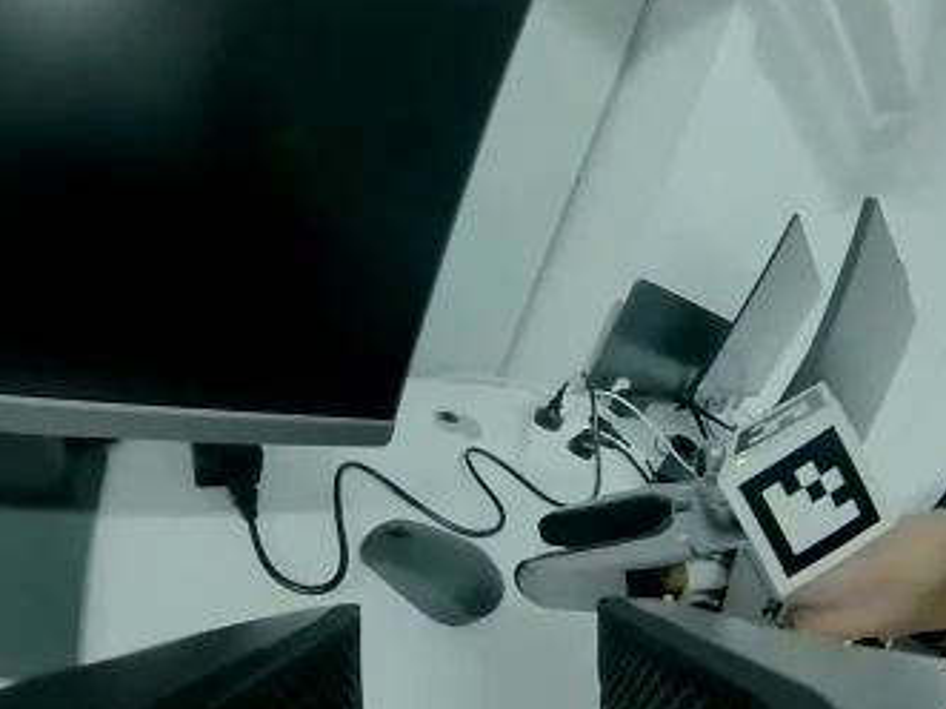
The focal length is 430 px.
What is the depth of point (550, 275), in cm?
93.5
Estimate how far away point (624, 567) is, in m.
0.200
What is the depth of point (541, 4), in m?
0.612
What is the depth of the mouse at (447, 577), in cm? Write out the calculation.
True span ≈ 10.8 cm
Edge pixels: (380, 523), (490, 613)
Span in pixels = sqrt((490 - 380)^2 + (613 - 523)^2) = 142 px
Depth = focal length * true span / span in pixels = 430 * 10.8 / 142 = 32.7 cm
